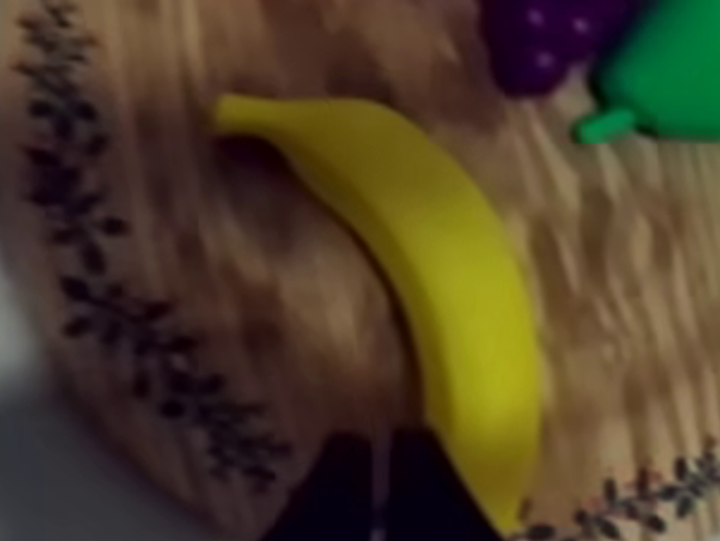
**Depth estimate for the spot at column 159, row 211, please. Report lengths in cm. Use a full sentence.**
From the viewpoint of this photo, the spot at column 159, row 211 is 24.1 cm away.

**Depth estimate for the spot at column 470, row 125, please. Report lengths in cm. Use a full sentence.**
From the viewpoint of this photo, the spot at column 470, row 125 is 26.7 cm away.

**Depth estimate for the spot at column 223, row 22, please. Report lengths in cm. Use a full sentence.**
From the viewpoint of this photo, the spot at column 223, row 22 is 25.2 cm away.

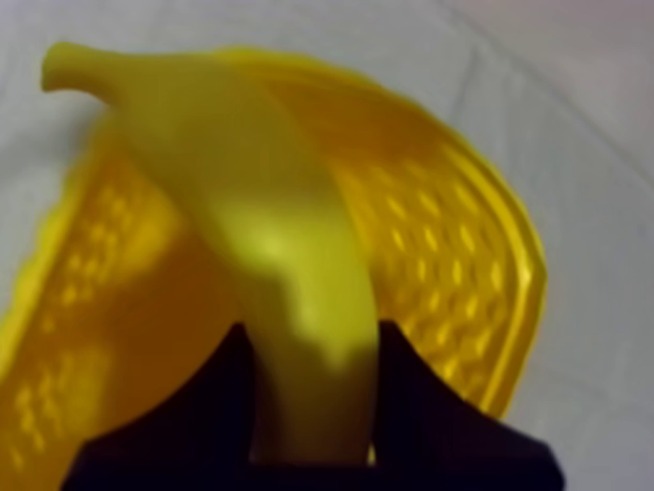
**Depth estimate for the yellow basket at column 456, row 248, please. Report lengths in cm. Use a full sentence.**
From the viewpoint of this photo, the yellow basket at column 456, row 248 is 23.2 cm away.

**Depth estimate for the spot at column 487, row 119, please. Report lengths in cm. Use a full sentence.**
From the viewpoint of this photo, the spot at column 487, row 119 is 31.2 cm away.

**Depth estimate for the spot at column 641, row 464, please. Report lengths in cm. Use a full sentence.**
From the viewpoint of this photo, the spot at column 641, row 464 is 38.7 cm away.

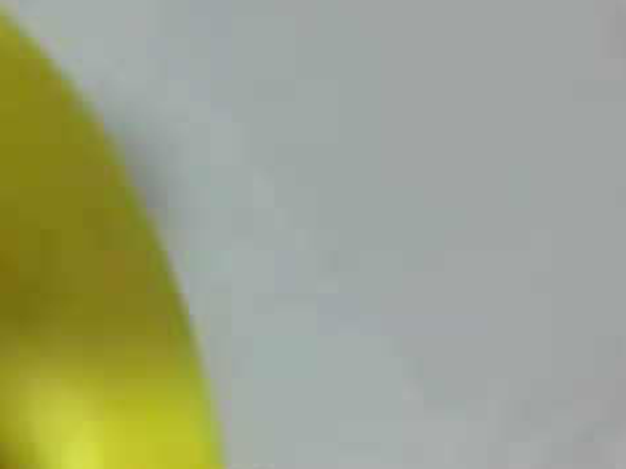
**Depth estimate for the spot at column 422, row 163, please. Report lengths in cm. Use a full sentence.**
From the viewpoint of this photo, the spot at column 422, row 163 is 37.1 cm away.

**Depth estimate for the spot at column 544, row 65, please. Report lengths in cm. Use a full sentence.**
From the viewpoint of this photo, the spot at column 544, row 65 is 40.9 cm away.

**Depth estimate for the spot at column 286, row 35, please. Report lengths in cm. Use a full sentence.**
From the viewpoint of this photo, the spot at column 286, row 35 is 35.2 cm away.

